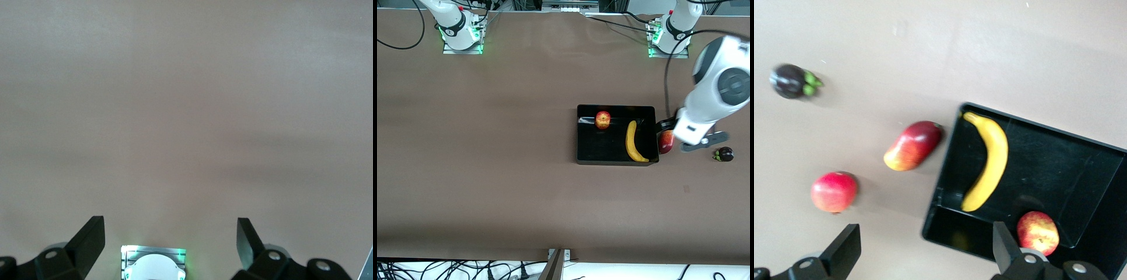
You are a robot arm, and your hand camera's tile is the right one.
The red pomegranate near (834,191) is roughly 82 mm across.
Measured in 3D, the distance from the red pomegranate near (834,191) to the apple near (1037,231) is 376 mm.
